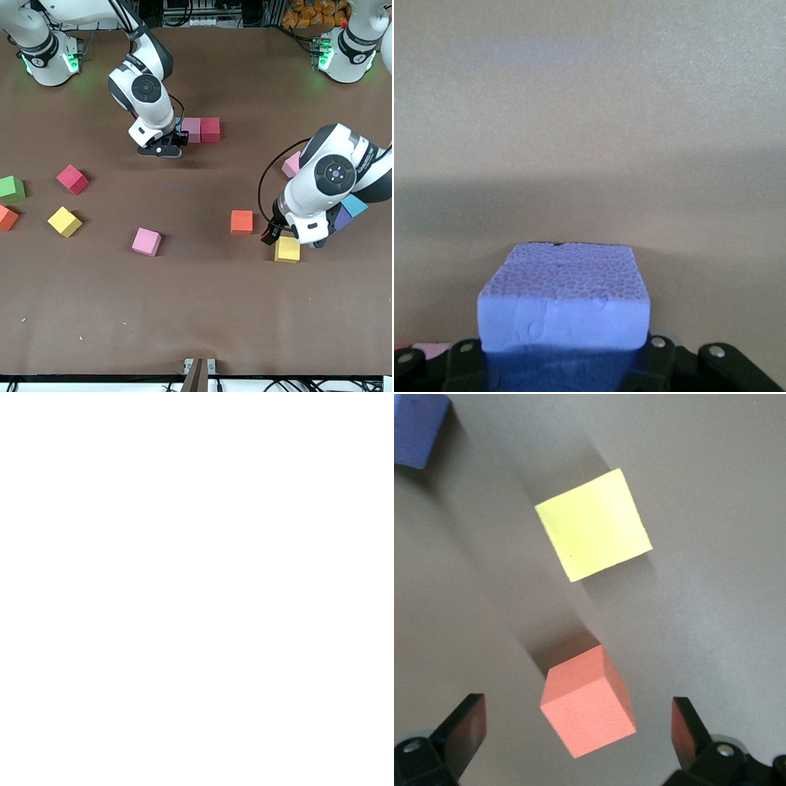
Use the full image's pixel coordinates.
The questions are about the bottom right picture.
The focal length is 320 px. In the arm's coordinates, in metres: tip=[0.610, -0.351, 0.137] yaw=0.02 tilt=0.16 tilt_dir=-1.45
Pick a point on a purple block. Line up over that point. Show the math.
Purple block: at (396, 422)
Spot straight below the gripper: (585, 622)
Gap right in the image ~ -0.119 m
Gap up in the image ~ 0.161 m
Image right, in the arm's axes = (cos(yaw), sin(yaw)) = (cos(0.02), sin(0.02)) = (1.000, 0.020)
Image up, in the arm's axes = (-sin(yaw), cos(yaw)) = (-0.020, 1.000)
Move = gap right * image right + gap up * image up = -0.119 * (1.000, 0.020) + 0.161 * (-0.020, 1.000) = (-0.122, 0.159) m
New position = tip + move = (0.610, -0.351) + (-0.122, 0.159) = (0.488, -0.192) m
Distance to move = sqrt((-0.122)**2 + 0.159**2) = 0.200 m
Already lined up (within 0.02 m)? 0.200 >= 0.02, so no
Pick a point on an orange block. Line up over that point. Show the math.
Orange block: at (587, 700)
Spot straight below the gripper: (585, 622)
Gap right in the image ~ 0.001 m
Gap up in the image ~ -0.045 m
Image right, in the arm's axes = (cos(yaw), sin(yaw)) = (cos(0.02), sin(0.02)) = (1.000, 0.020)
Image up, in the arm's axes = (-sin(yaw), cos(yaw)) = (-0.020, 1.000)
Move = gap right * image right + gap up * image up = 0.001 * (1.000, 0.020) + (-0.045) * (-0.020, 1.000) = (0.002, -0.045) m
New position = tip + move = (0.610, -0.351) + (0.002, -0.045) = (0.612, -0.396) m
Distance to move = sqrt(0.002**2 + (-0.045)**2) = 0.045 m
Already lined up (within 0.02 m)? 0.045 >= 0.02, so no
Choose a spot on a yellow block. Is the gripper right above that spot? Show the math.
Yellow block: at (592, 525)
Spot straight below the gripper: (585, 622)
Gap right in the image ~ 0.009 m
Gap up in the image ~ 0.092 m
Image right, in the arm's axes = (cos(yaw), sin(yaw)) = (cos(0.02), sin(0.02)) = (1.000, 0.020)
Image up, in the arm's axes = (-sin(yaw), cos(yaw)) = (-0.020, 1.000)
Move = gap right * image right + gap up * image up = 0.009 * (1.000, 0.020) + 0.092 * (-0.020, 1.000) = (0.007, 0.092) m
New position = tip + move = (0.610, -0.351) + (0.007, 0.092) = (0.617, -0.259) m
Distance to move = sqrt(0.007**2 + 0.092**2) = 0.092 m
Lined up (within 0.02 m)? 0.092 >= 0.02, so no
